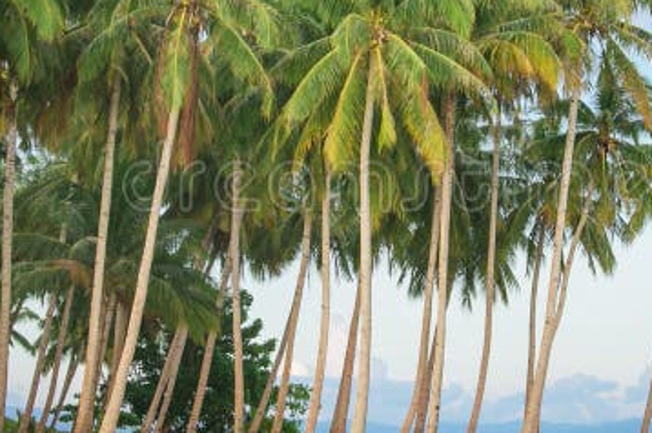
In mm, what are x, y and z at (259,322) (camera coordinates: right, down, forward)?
(-2620, 4219, 51704)

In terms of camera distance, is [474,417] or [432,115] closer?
[432,115]

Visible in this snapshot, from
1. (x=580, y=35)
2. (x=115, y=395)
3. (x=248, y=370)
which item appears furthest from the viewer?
(x=248, y=370)

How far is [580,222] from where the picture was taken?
45.1 metres

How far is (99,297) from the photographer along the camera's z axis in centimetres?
3340

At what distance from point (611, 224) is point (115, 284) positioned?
1912 centimetres

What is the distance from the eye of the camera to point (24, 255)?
128ft

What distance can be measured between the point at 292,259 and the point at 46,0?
68.5 feet

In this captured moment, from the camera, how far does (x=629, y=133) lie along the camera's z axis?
146 feet

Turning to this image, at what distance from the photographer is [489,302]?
42.5m

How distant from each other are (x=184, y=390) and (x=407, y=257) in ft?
33.8

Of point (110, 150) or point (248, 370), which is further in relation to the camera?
point (248, 370)

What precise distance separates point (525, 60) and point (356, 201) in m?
7.25

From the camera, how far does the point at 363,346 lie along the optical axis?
116 ft

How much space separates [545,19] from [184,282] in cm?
1323

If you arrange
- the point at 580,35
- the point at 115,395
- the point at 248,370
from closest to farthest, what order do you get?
the point at 115,395 < the point at 580,35 < the point at 248,370

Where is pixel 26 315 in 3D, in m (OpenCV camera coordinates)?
(-12.92, 4.26, 56.82)

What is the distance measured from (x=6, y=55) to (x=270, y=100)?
728cm

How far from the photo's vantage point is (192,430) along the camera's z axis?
142 ft

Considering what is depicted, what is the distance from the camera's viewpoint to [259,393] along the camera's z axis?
50498 millimetres

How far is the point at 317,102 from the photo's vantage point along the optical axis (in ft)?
114

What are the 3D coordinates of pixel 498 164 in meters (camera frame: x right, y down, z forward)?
(5.67, -1.71, 42.22)

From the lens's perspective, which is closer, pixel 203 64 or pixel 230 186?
pixel 203 64
